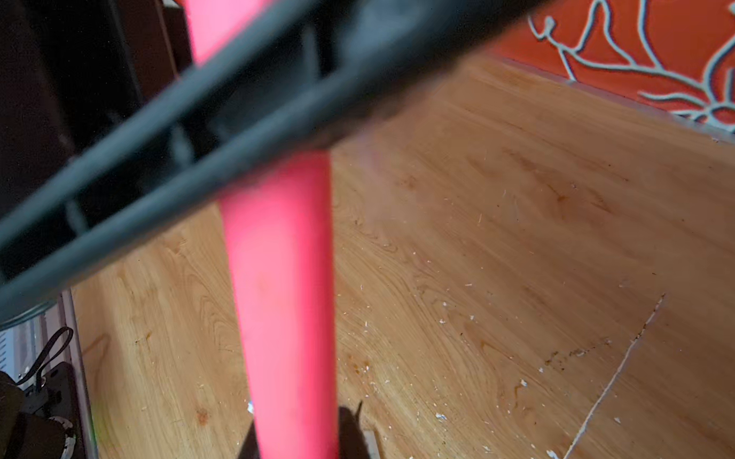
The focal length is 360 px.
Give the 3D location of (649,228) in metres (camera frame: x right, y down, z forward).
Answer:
(0.266, -0.002, 0.405)

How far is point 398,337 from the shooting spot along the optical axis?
1.227 ft

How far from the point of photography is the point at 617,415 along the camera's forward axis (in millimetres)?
321

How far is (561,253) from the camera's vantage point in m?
0.402

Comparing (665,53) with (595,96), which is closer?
(665,53)

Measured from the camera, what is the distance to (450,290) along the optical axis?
0.395 m

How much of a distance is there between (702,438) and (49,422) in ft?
1.848

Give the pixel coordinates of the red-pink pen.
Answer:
(278, 311)

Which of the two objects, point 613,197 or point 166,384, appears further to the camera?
point 613,197

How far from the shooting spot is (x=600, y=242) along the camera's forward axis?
40.3cm

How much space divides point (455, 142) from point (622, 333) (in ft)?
0.873

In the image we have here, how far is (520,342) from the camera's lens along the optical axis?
358 mm

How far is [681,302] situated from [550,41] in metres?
0.357

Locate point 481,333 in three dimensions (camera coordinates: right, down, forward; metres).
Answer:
(0.103, 0.092, 0.367)

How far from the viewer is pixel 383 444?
324 mm

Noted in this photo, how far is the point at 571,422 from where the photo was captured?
0.321 metres

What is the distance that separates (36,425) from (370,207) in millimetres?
421

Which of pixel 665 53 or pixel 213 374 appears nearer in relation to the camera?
pixel 213 374
